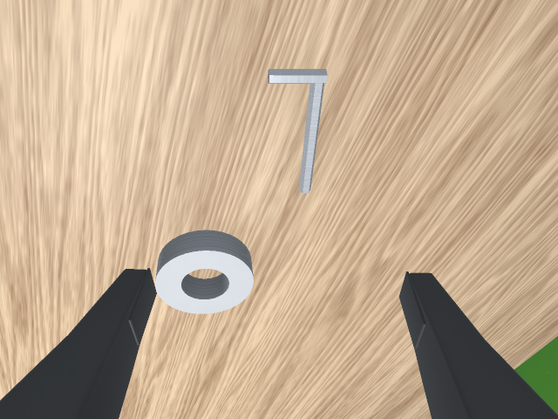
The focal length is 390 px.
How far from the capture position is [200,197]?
0.243 meters

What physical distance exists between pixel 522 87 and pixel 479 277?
17.3cm

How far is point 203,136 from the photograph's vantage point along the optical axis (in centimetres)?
21.7

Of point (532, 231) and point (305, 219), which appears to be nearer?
point (305, 219)

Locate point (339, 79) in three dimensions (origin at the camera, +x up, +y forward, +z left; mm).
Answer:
(68, 207, -32)

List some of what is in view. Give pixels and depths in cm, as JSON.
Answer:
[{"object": "hex key", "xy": [312, 113], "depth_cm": 21.0}]

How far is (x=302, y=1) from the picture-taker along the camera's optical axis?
0.591ft

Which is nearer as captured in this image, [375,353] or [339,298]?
[339,298]

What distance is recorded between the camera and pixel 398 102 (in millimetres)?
220

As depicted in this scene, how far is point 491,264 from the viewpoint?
0.329 metres

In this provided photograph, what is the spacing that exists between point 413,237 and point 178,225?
0.170 meters

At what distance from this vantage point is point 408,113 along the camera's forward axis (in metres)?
0.225

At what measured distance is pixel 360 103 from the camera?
0.217m

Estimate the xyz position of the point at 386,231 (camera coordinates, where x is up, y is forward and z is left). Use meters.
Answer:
(-0.016, 0.286, -0.078)

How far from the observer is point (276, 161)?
0.767ft

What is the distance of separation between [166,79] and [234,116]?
0.038m

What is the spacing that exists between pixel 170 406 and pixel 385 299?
0.250 metres

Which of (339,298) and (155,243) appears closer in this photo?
(155,243)
